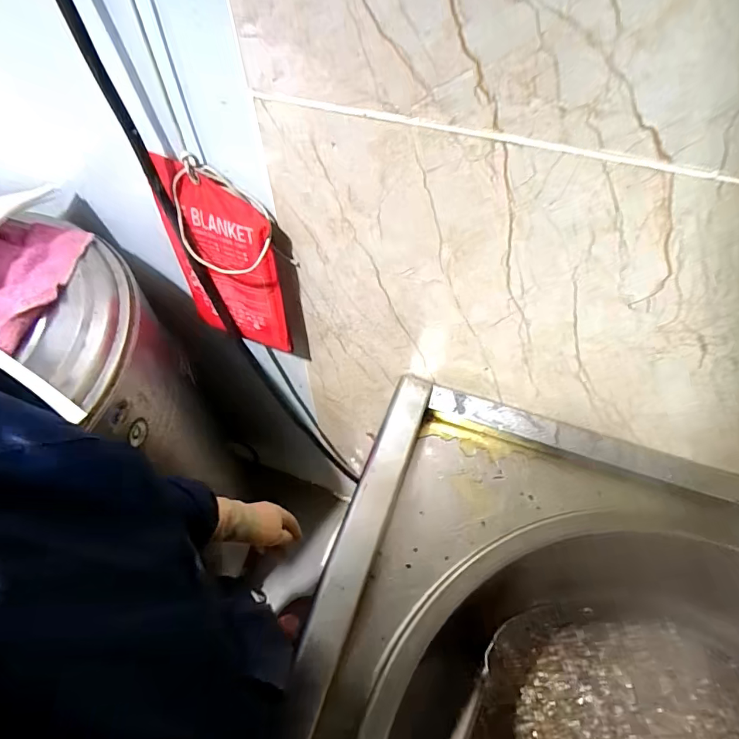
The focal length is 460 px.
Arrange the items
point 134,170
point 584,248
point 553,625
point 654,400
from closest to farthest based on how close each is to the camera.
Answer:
point 584,248 → point 654,400 → point 553,625 → point 134,170

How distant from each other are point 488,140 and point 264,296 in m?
0.399

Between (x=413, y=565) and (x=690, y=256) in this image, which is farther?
(x=413, y=565)

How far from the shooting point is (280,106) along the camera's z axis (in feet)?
1.643

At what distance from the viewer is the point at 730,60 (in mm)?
327

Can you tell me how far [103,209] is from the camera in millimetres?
875

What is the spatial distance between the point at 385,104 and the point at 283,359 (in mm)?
553

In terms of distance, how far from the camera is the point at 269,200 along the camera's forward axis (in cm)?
63.1

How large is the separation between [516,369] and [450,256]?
0.205 metres

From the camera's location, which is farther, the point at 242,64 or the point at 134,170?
the point at 134,170

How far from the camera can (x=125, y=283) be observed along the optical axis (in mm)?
692

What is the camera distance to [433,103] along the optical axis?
424mm

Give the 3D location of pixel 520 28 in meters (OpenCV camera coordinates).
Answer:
(0.117, -0.263, 0.353)

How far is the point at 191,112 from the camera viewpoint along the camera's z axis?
580 millimetres

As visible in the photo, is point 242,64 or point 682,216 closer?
point 682,216

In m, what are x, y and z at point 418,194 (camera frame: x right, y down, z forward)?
(0.055, -0.196, 0.510)

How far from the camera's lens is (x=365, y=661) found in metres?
0.587

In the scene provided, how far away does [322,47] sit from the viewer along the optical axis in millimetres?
447

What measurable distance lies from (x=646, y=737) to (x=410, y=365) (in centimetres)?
59.6

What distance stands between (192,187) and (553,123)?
1.499 ft

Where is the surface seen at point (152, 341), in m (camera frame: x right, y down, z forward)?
(-0.386, -0.051, 0.813)

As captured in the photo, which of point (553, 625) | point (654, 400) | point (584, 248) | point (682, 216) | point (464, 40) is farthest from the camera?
point (553, 625)

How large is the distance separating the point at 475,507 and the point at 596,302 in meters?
0.348
